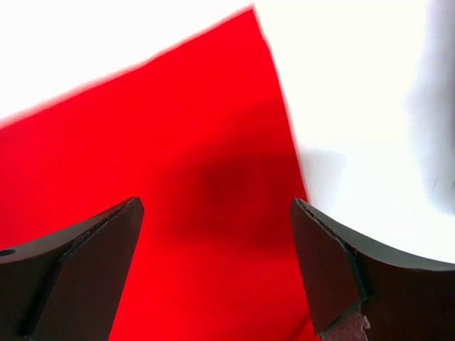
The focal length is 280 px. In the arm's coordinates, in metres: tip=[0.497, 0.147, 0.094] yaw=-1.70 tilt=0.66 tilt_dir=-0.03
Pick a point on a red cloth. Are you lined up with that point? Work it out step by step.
Red cloth: at (185, 133)
Spot straight below the gripper: (226, 175)
Offset right in the image ≈ -0.032 m
Offset up in the image ≈ 0.032 m
Image right, in the arm's axes = (cos(yaw), sin(yaw)) = (cos(-1.70), sin(-1.70)) = (-0.129, -0.992)
Image up, in the arm's axes = (-sin(yaw), cos(yaw)) = (0.992, -0.129)
Move = offset right × image right + offset up × image up = -0.032 × (-0.129, -0.992) + 0.032 × (0.992, -0.129) = (0.036, 0.028) m
Goal = tip + move = (0.497, 0.147) + (0.036, 0.028) = (0.533, 0.175) m
Length of the move = √(0.036² + 0.028²) = 0.046 m
Lined up (within 0.02 m)? 0.046 ≥ 0.02, so no
